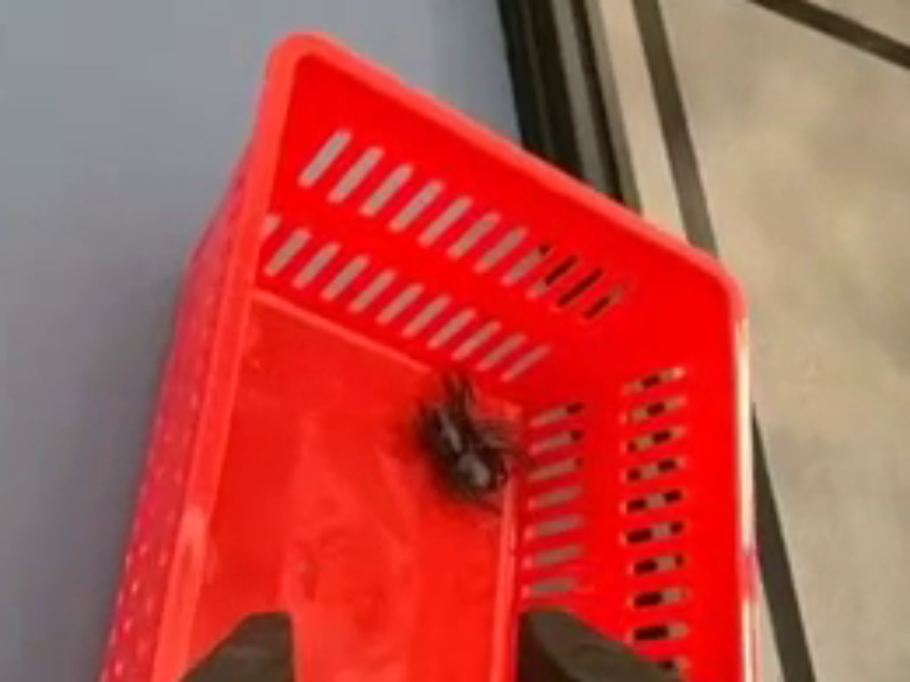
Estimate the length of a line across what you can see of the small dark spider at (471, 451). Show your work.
Real size: about 2.5 cm
Edges: (430, 403), (503, 488)
Apparent size = sqrt((503 - 430)^2 + (488 - 403)^2) = 112 px
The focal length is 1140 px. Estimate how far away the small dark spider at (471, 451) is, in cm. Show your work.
Distance = focal length * real size / apparent size = 1140 * 2.5 / 112 = 25.4 cm
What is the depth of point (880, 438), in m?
1.82
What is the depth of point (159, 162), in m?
0.24
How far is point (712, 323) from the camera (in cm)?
23.2
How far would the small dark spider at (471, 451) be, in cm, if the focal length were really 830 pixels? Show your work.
Distance = focal length * real size / apparent size = 830 * 2.5 / 112 = 18.5 cm
